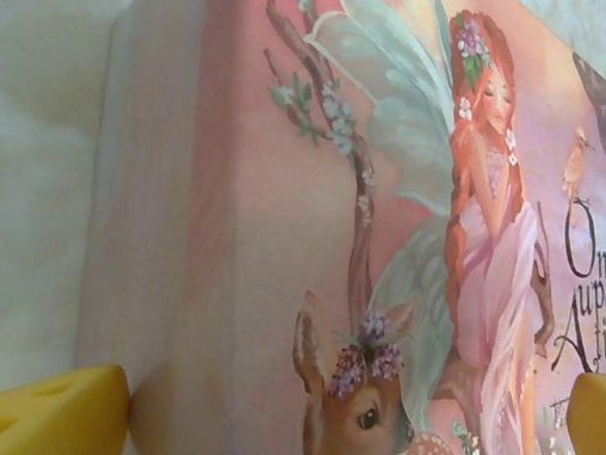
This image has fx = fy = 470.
How far forward of the tool tip is the tin at (x=332, y=172), along the tool axis (metres)? 0.01 m.
How much should the hand move in the plane perpendicular to the gripper's axis to point right at the tin at (x=332, y=172) (metres)? 0.00 m to the left, 0.04 m up.
